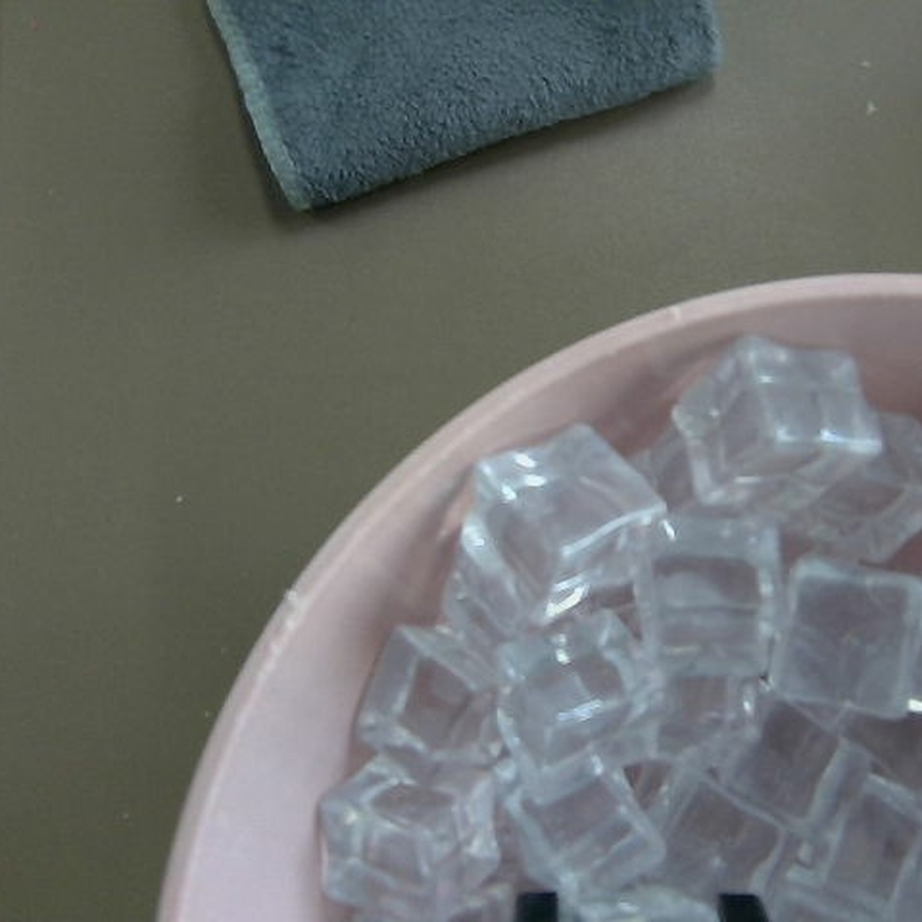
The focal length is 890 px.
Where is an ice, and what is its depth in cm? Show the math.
Location: (851, 632)
Edges: (837, 703), (864, 567)
Size in pixels = sqrt((864 - 837)^2 + (703 - 567)^2) = 139 px
Real size: about 2.3 cm
Depth = focal length * real size / size in pixels = 890 * 2.3 / 139 = 14.7 cm
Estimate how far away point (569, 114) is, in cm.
23.7
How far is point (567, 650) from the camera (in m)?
0.152
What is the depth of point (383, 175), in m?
0.234
